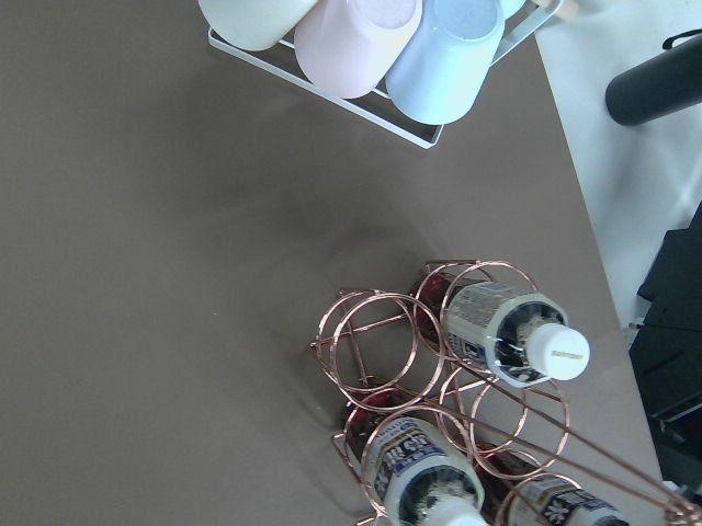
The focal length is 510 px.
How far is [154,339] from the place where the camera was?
1.440 feet

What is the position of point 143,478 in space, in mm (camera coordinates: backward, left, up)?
(-436, 178, -182)

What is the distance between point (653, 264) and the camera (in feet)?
2.253

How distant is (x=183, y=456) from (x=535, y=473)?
295mm

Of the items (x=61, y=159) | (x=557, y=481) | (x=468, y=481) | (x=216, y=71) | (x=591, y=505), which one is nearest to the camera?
(x=468, y=481)

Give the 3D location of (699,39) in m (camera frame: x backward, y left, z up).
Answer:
(-0.541, -0.372, 0.242)

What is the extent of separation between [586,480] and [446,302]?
0.312m

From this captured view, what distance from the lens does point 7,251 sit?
41.2 centimetres

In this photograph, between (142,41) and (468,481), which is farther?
(142,41)

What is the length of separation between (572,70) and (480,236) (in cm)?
30.3

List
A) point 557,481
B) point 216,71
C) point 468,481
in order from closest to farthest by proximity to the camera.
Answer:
point 468,481, point 557,481, point 216,71

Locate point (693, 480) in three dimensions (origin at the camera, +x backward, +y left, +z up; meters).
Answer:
(-0.564, -0.381, -0.239)

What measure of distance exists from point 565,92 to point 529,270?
0.899 feet

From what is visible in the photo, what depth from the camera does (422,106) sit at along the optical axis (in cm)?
39.6

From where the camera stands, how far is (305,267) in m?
0.472

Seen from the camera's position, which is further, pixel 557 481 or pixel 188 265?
pixel 188 265

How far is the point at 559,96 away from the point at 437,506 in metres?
0.551

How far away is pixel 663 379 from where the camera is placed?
1.898 feet

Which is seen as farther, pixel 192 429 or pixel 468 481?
pixel 192 429

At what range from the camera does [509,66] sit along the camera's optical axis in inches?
20.67

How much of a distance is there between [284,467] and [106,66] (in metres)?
0.384

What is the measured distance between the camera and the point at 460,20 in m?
0.336

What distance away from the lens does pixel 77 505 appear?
0.423 m
